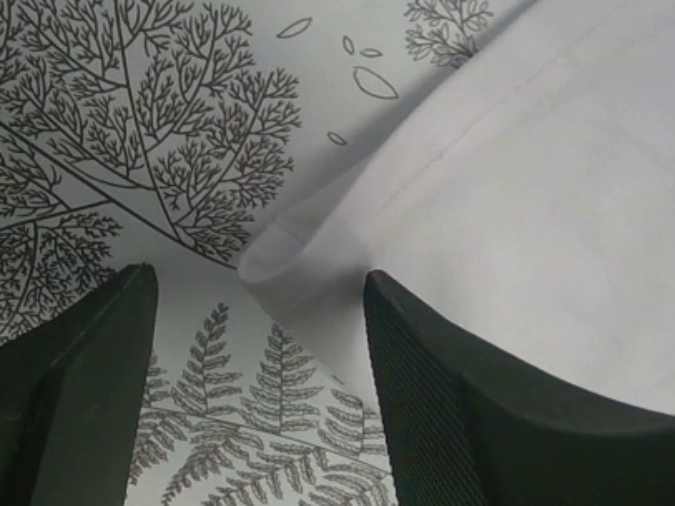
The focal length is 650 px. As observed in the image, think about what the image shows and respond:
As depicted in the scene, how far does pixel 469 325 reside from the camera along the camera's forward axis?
0.569ft

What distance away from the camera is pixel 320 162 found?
14.3 cm

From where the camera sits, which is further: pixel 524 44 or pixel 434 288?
pixel 434 288

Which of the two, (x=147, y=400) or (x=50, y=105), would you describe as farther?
(x=147, y=400)

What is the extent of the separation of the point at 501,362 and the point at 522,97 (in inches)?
2.85

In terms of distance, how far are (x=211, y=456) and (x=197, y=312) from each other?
47 mm

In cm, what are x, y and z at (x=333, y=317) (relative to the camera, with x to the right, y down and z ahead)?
(-0.1, 1.5, 16.0)

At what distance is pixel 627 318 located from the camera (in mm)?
183

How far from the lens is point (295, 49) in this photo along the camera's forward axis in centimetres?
13.0

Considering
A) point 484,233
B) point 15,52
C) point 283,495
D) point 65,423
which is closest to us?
point 65,423

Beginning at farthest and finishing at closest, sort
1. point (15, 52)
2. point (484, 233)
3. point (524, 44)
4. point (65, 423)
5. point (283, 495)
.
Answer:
1. point (283, 495)
2. point (484, 233)
3. point (524, 44)
4. point (15, 52)
5. point (65, 423)

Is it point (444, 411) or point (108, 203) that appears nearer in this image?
point (444, 411)

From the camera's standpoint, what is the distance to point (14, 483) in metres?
0.067

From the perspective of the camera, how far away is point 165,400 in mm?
166

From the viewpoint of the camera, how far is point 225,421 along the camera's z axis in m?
0.173

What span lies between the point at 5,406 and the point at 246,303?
0.292 ft

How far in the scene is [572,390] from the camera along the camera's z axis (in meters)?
0.087

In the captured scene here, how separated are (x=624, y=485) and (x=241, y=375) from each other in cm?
12.5

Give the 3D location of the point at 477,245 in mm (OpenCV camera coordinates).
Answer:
(33, -2, 162)

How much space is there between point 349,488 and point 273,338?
5.8cm

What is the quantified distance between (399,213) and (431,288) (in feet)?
0.076

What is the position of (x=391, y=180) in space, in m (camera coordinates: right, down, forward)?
(0.012, -0.016, 0.149)

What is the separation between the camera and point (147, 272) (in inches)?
5.60
